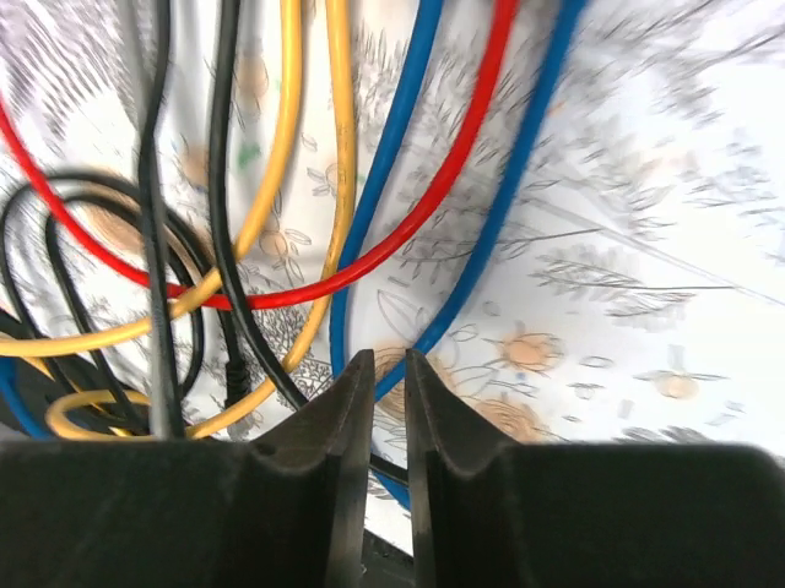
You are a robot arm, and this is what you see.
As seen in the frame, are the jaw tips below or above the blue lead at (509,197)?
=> In the frame, the jaw tips are below the blue lead at (509,197).
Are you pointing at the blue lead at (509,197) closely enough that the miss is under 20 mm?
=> no
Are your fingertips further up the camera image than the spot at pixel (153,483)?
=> Yes.
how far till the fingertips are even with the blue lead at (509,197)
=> The blue lead at (509,197) is 35 mm ahead.
